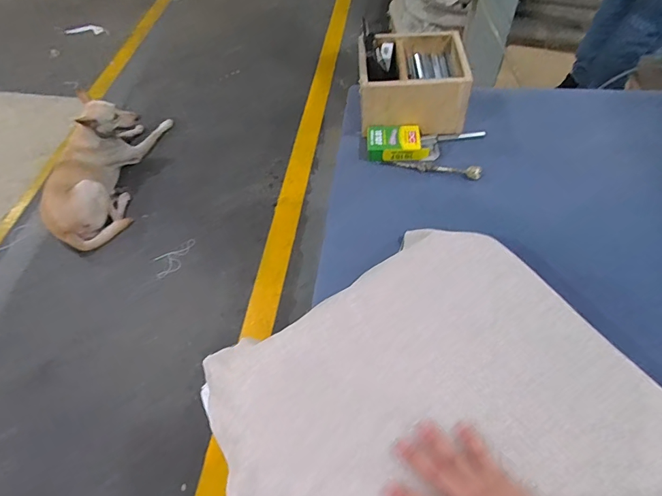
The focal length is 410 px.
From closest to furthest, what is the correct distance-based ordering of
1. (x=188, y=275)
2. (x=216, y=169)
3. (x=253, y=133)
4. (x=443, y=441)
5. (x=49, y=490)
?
1. (x=443, y=441)
2. (x=49, y=490)
3. (x=188, y=275)
4. (x=216, y=169)
5. (x=253, y=133)

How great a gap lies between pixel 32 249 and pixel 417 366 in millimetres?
1823

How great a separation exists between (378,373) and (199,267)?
4.128 feet

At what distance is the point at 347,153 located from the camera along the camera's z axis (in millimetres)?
907

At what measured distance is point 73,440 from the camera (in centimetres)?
133.8

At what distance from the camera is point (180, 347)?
1480 mm

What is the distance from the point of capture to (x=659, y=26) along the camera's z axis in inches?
48.76

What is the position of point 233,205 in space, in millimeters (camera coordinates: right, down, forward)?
(-432, -191, 1829)

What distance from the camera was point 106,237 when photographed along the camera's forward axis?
177.8 cm

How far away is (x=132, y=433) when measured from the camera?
1.368 meters

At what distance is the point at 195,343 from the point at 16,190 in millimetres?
1315

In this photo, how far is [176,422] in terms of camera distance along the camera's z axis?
1.383m

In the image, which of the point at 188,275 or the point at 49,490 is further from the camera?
the point at 188,275

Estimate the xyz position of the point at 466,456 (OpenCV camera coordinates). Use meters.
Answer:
(0.161, 0.249, 0.490)

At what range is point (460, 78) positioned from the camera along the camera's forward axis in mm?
798

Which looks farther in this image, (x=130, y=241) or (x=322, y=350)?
(x=130, y=241)

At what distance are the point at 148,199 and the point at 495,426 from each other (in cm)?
177.7

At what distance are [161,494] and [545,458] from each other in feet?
4.044

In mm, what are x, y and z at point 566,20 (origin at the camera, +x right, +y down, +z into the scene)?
(1198, -1161, 2064)

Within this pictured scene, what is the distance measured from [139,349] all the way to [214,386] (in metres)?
0.989

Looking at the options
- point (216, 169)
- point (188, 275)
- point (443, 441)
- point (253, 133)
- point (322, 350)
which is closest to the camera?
point (443, 441)

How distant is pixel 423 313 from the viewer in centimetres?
59.5
